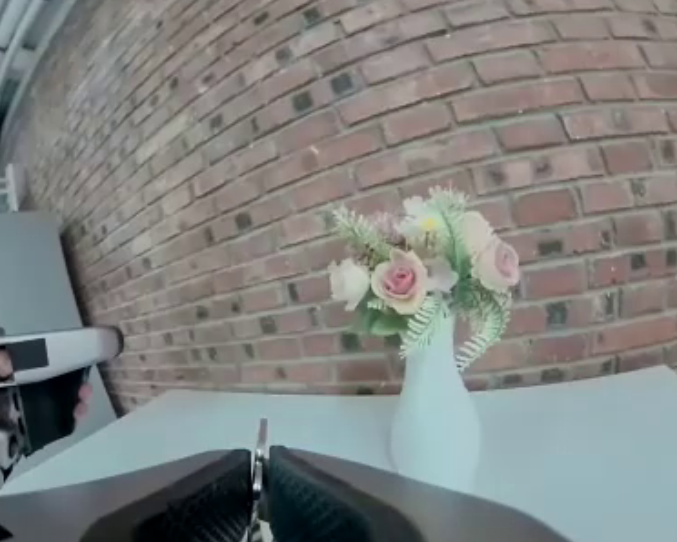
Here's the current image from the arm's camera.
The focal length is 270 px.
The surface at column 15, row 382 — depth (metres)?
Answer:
It's 0.084 m away.
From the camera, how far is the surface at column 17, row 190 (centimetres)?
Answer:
That's 96.4 cm.
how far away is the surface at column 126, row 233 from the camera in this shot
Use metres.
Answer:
Estimated at 0.694 m.
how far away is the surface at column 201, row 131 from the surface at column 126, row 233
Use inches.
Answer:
Approximately 16.3 in.
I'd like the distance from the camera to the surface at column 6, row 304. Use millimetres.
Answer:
Roughly 488 mm.
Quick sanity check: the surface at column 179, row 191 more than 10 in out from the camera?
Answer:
Yes
